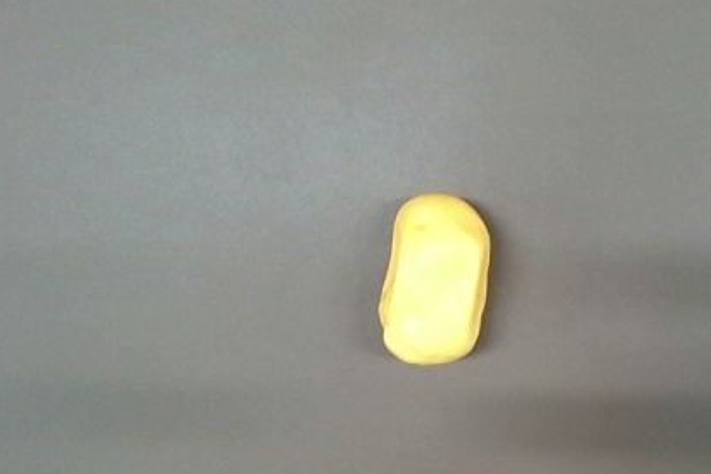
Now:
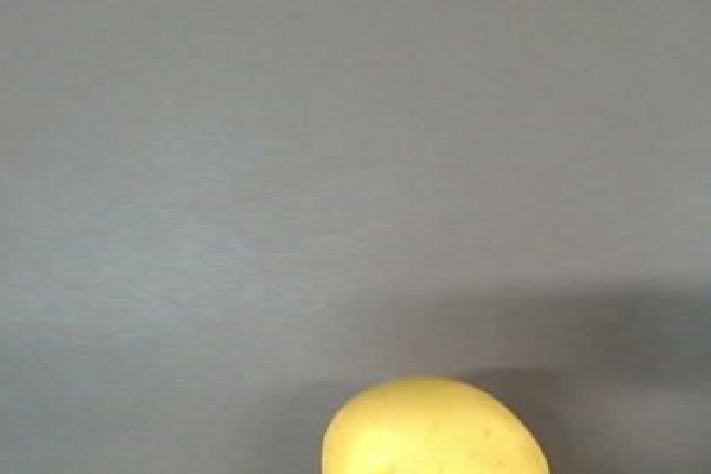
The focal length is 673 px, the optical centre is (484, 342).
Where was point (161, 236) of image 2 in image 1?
[444, 97]
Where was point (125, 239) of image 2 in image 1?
[425, 98]
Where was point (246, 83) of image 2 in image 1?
[495, 14]
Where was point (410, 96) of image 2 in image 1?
[584, 25]
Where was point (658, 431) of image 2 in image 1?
[701, 221]
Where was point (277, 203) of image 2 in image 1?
[507, 82]
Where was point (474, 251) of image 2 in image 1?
[611, 115]
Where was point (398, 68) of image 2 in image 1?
[579, 8]
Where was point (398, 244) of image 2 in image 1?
[570, 109]
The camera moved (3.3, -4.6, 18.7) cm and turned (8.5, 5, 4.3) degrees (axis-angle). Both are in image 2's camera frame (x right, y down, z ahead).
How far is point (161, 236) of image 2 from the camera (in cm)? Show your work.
Same point in image 1: (444, 97)
Lens distortion: small
Without the rotation = (444, 97) rotated by (-8.5, -5, -4.3) degrees = (373, 209)
Shift in x = 373 - 161 = 212 px
Pixels from centre = 373 - 484 = -111 px
Depth = (focal length * move right - pixels from centre * move ahead) / shift = (673 * 3.3 - (-111) * 18.7) / 212 = (2220.9 - (-2075.7)) / 212 = 4296.6 / 212 = 20.3 cm
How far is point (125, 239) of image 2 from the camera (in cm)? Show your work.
Same point in image 1: (425, 98)
Lens distortion: small
Without the rotation = (425, 98) rotated by (-8.5, -5, -4.3) degrees = (355, 211)
Shift in x = 355 - 125 = 230 px
Pixels from centre = 355 - 484 = -129 px
Depth = (focal length * move right - pixels from centre * move ahead) / shift = (673 * 3.3 - (-129) * 18.7) / 230 = (2220.9 - (-2412.3)) / 230 = 4633.2 / 230 = 20.1 cm
